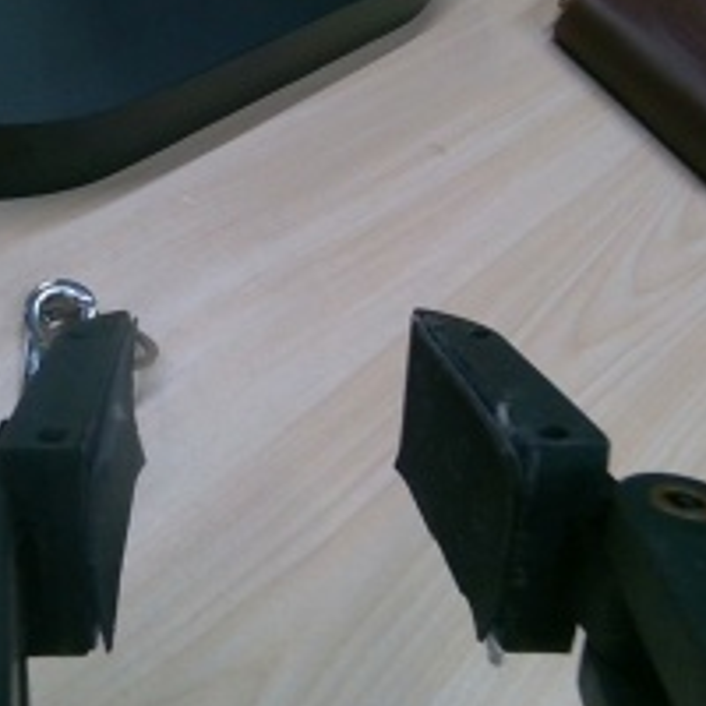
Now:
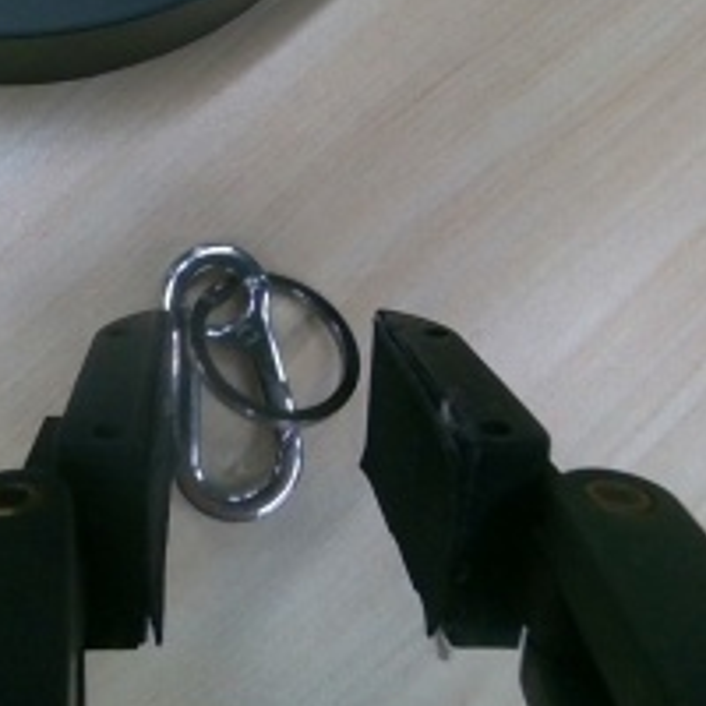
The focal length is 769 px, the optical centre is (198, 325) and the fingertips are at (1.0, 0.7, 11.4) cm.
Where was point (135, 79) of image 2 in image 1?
[22, 206]
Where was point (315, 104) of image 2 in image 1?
[137, 231]
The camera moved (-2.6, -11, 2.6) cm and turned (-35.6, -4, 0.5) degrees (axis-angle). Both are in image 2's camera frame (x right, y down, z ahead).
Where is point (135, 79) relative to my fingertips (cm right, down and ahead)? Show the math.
Match in image 1: (22, 206)
Lens distortion: small
Without the rotation = (22, 206) rotated by (35.6, 4, -0.5) degrees = (20, -417)
Disparity in y = -417 - 79 = -496 px
Pixels from centre = -417 - 325 = -742 px
Depth = (focal length * move down - pixels from centre * move ahead) / disparity = (769 * (-11) - (-742) * 2.6) / (-496) = (-8459 - (-1929.2)) / (-496) = -6529.8 / (-496) = 13.2 cm
Right of the camera = (x - centre x) * depth / focal length = (135 - 198) * 13.2 / 769 = -1.1 cm
Down from the camera = (y - centre y) * depth / focal length = (79 - 325) * 13.2 / 769 = -4.2 cm
Offset = (right, down, depth) - fingertips = (-1.1, -4.2, 13.2) - (1.0, 0.7, 11.4) = (-2.1, -4.9, 1.8) cm
Between the fingers? no
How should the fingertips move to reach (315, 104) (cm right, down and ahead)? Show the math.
Match in image 1: (137, 231)
Lens distortion: small
Without the rotation = (137, 231) rotated by (35.6, 4, -0.5) degrees = (177, -379)
Disparity in y = -379 - 104 = -483 px
Pixels from centre = -379 - 325 = -704 px
Depth = (focal length * move down - pixels from centre * move ahead) / disparity = (769 * (-11) - (-704) * 2.6) / (-483) = (-8459 - (-1830.4)) / (-483) = -6628.6 / (-483) = 13.7 cm
Right of the camera = (x - centre x) * depth / focal length = (315 - 198) * 13.7 / 769 = 2.1 cm
Down from the camera = (y - centre y) * depth / focal length = (104 - 325) * 13.7 / 769 = -3.9 cm
Offset = (right, down, depth) - fingertips = (2.1, -3.9, 13.7) - (1.0, 0.7, 11.4) = (1.1, -4.6, 2.3) cm
Between the fingers? no
